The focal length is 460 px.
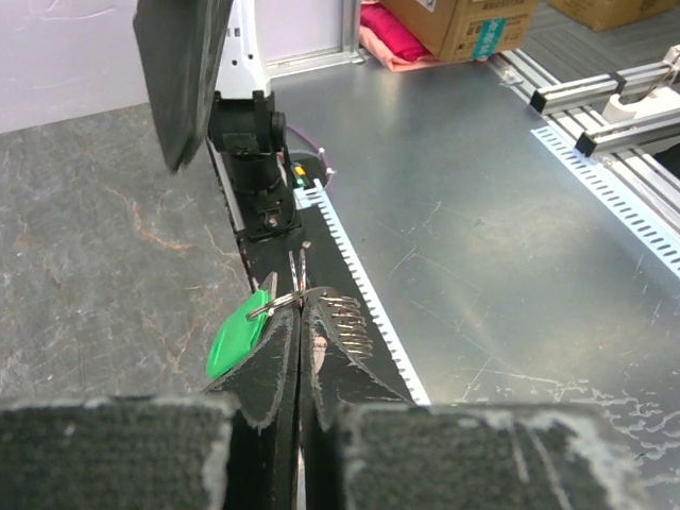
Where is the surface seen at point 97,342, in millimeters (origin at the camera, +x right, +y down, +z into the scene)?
(-262, 95, 476)

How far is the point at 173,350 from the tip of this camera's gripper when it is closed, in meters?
0.374

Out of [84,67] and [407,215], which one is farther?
[84,67]

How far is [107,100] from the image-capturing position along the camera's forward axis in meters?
0.759

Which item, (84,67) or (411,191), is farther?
(84,67)

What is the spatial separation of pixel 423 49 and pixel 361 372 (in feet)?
2.738

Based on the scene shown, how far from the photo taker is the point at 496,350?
486 millimetres

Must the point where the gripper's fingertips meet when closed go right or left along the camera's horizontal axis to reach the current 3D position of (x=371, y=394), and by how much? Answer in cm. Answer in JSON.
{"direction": "right", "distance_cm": 1.8}

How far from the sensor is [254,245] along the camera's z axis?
0.563 m

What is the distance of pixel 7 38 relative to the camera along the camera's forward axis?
64.0cm

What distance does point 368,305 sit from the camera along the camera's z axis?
515 mm

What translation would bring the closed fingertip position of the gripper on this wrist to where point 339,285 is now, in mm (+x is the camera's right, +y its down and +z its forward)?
(11, 16, 381)

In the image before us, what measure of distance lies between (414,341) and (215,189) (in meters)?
0.338

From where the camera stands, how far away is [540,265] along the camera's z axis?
556 millimetres

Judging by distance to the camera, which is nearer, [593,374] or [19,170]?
[593,374]

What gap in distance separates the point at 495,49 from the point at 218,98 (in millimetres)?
560

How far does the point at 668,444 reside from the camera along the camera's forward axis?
0.433 m

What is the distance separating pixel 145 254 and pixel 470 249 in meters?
0.399

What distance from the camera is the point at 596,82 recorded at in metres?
0.771

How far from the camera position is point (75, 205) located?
601 millimetres

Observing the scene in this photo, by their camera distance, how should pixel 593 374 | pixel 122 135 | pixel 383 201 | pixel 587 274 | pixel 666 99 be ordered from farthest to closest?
pixel 666 99 → pixel 122 135 → pixel 383 201 → pixel 587 274 → pixel 593 374

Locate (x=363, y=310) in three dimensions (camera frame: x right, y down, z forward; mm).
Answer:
(26, 62, 512)

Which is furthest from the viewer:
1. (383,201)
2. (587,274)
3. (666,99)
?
(666,99)

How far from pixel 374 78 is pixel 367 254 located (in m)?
0.391

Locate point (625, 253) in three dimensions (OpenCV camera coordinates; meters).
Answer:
(0.341, -0.002, 0.573)

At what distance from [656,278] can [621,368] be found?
0.138 metres

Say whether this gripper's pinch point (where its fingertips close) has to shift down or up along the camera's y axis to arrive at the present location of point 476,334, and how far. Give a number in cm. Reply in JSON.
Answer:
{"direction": "down", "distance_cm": 6.5}
